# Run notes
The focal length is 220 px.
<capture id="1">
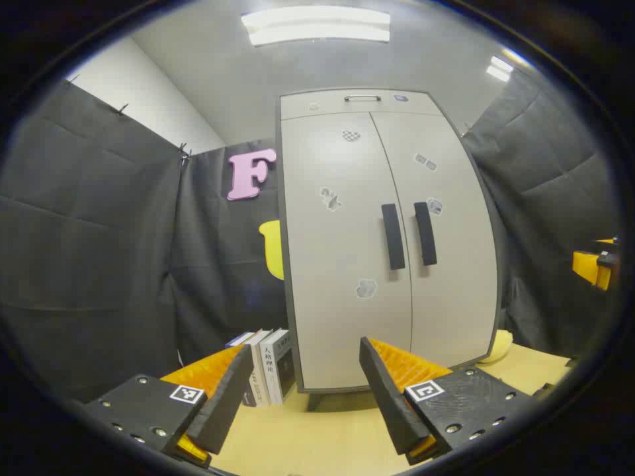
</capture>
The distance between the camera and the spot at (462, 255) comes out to 44cm.
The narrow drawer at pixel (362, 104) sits 54cm from the camera.
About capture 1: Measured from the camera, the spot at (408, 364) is 10cm away.
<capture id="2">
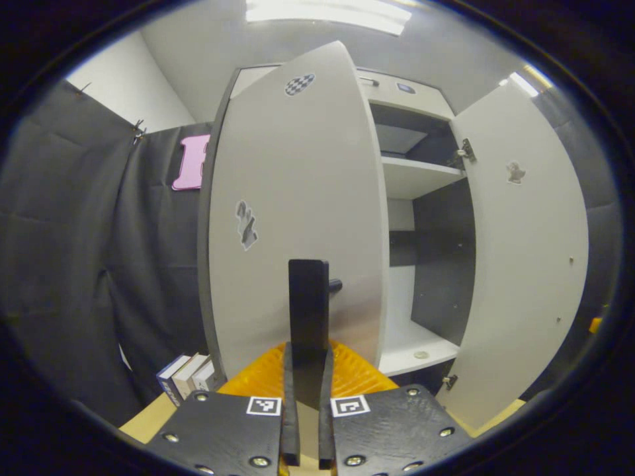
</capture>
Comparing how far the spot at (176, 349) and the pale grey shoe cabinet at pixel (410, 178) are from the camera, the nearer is the pale grey shoe cabinet at pixel (410, 178).
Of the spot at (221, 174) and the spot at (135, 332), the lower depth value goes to the spot at (221, 174).
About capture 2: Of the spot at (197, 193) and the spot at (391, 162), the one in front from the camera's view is the spot at (391, 162).
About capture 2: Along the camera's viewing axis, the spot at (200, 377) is 35cm out.
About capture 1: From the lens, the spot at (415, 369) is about 9cm away.
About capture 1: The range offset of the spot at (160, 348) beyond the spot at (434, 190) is 19cm.
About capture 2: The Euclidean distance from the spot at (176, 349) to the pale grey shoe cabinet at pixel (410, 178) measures 119cm.
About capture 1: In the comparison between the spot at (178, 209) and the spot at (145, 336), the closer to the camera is the spot at (145, 336).
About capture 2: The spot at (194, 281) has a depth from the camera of 74cm.
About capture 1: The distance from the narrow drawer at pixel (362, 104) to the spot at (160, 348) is 140cm.
